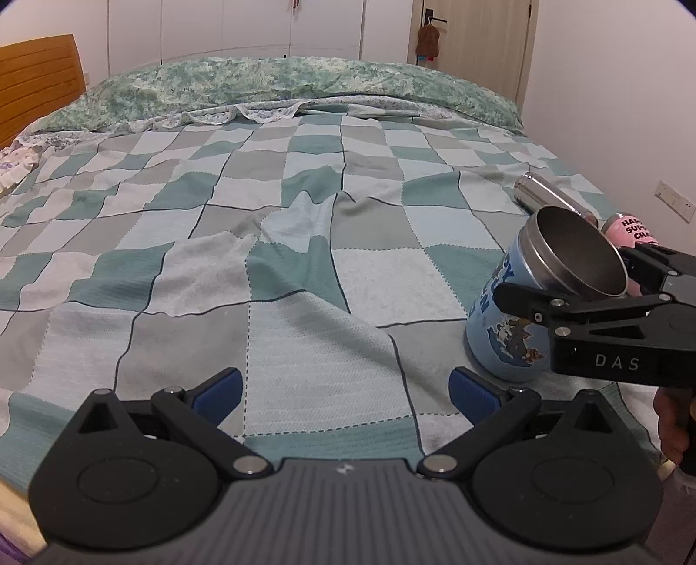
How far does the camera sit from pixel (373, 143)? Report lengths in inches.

24.8 inches

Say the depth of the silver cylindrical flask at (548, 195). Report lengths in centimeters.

40.8 centimeters

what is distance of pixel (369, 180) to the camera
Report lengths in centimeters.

46.5 centimeters

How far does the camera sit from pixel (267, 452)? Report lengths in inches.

6.4 inches

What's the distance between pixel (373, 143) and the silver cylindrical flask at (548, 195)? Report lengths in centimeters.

37.0 centimeters

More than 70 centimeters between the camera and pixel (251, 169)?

no

